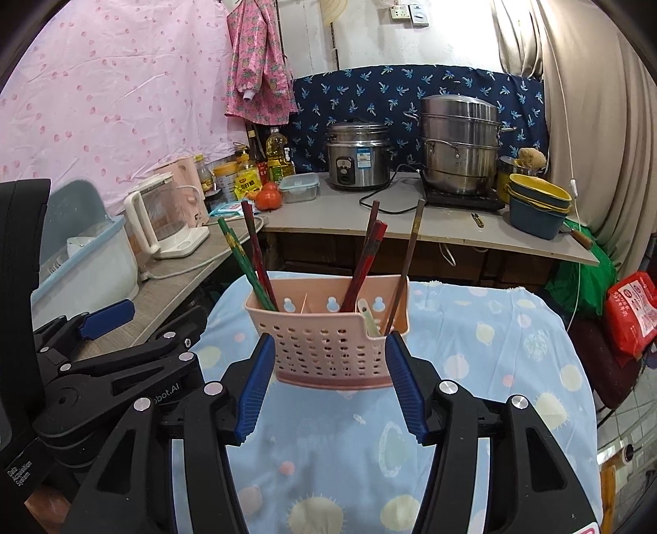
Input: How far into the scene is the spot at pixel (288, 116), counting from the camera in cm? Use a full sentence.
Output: The depth of the spot at pixel (288, 116) is 99.5 centimetres.
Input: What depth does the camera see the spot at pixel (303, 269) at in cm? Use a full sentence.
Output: Relative to the camera, the spot at pixel (303, 269) sits at a depth of 95.3 centimetres.
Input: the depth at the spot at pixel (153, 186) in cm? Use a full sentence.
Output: Along the camera's viewing axis, the spot at pixel (153, 186) is 49.8 centimetres out.
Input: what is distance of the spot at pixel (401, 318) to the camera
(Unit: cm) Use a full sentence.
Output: The image puts the spot at pixel (401, 318) at a depth of 29.7 centimetres.
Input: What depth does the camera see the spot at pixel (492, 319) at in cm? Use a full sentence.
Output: In this image, the depth of the spot at pixel (492, 319) is roughly 36.8 centimetres.
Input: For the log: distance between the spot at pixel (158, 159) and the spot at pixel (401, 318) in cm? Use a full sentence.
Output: In the real scene, the spot at pixel (158, 159) and the spot at pixel (401, 318) are separated by 91.5 centimetres, point to point.
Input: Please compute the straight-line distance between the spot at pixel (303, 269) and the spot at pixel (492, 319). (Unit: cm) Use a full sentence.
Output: The distance separating the spot at pixel (303, 269) and the spot at pixel (492, 319) is roughly 70.4 centimetres.
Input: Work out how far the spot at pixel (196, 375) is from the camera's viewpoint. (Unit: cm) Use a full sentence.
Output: The spot at pixel (196, 375) has a depth from the camera of 9.7 centimetres.
